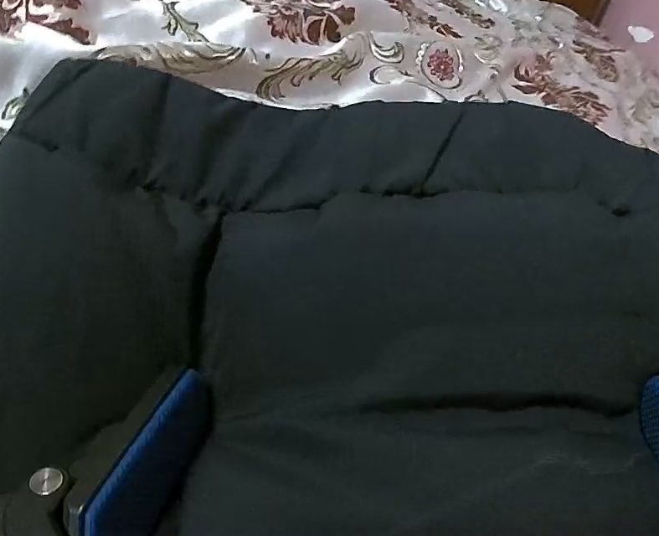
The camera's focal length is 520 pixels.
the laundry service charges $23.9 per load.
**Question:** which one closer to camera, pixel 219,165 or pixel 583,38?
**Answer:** pixel 219,165

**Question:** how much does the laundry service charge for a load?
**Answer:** $23.9 per load

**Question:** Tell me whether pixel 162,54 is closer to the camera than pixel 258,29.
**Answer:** yes

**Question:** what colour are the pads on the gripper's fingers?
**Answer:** the pads are blue.

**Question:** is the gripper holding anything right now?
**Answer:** no, its jaws are open and there's nothing gripped between them.

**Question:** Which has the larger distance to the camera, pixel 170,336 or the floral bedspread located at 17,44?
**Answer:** the floral bedspread located at 17,44

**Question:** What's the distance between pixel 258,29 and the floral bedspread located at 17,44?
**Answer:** 21.3 cm

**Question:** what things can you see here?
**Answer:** dark padded fabric, a floral cover, parts of a gripper, a bit of pink wall

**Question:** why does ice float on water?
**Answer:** ice floats because it's less dense than liquid water.

